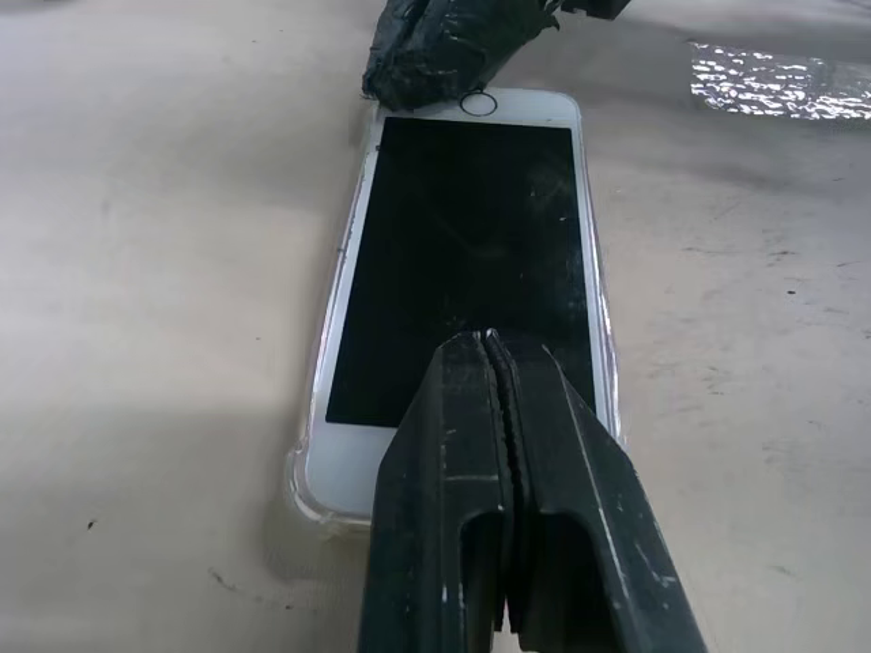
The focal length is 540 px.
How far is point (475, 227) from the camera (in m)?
0.130
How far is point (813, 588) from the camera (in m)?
0.094
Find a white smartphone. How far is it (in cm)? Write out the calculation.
Pixel: (470, 234)
Opposite edges: (324, 321), (601, 282)
Size in pixels = √((601 − 324)² + (321 − 282)²) = 280 px
Actual size ≈ 6.4 cm
Distance = focal length × actual size ÷ size in pixels = 540 × 6.4 ÷ 280 = 12.3 cm
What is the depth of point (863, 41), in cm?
20.5
